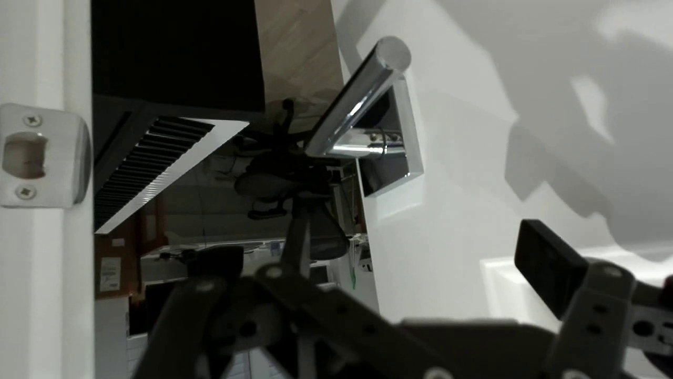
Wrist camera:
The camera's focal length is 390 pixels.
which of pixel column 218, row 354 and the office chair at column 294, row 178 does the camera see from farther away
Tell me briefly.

It would be the office chair at column 294, row 178.

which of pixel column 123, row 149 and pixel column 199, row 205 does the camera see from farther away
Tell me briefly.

It would be pixel column 199, row 205.

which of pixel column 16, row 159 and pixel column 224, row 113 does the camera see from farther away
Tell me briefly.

It would be pixel column 224, row 113.

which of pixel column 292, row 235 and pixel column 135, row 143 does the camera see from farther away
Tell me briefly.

It would be pixel column 135, row 143.

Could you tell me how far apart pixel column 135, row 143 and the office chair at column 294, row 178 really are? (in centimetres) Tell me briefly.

About 233cm, straight-line.

